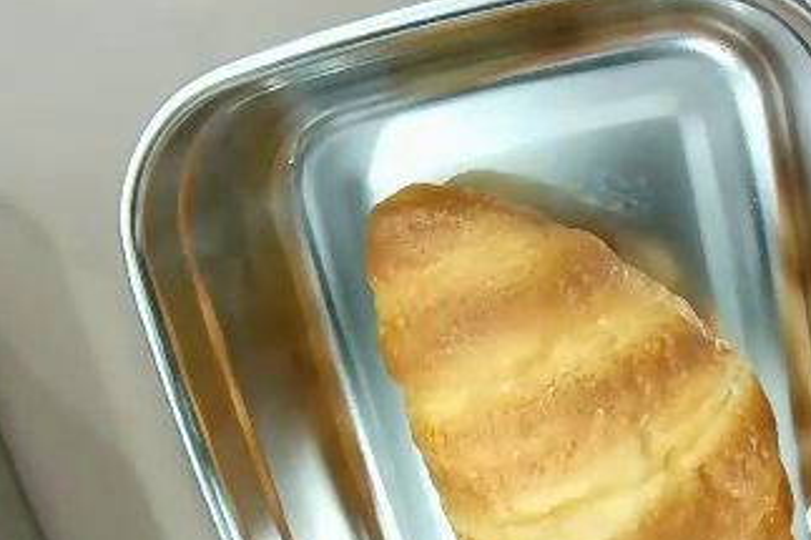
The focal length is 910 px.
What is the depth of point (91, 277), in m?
0.209
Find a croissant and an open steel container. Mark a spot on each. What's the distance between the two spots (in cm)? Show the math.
Croissant: pixel (588, 448), depth ≈ 15.9 cm
Open steel container: pixel (214, 234), depth ≈ 16.4 cm
Offset across the image ≈ 8.0 cm
Depth offset = 16.4 - 15.9 = 0.5 cm
Total distance = √(offset across the image² + depth offset²) = √(8.0² + 0.5²) = 8.0 cm
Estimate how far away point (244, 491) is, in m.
0.168
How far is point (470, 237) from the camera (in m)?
0.166
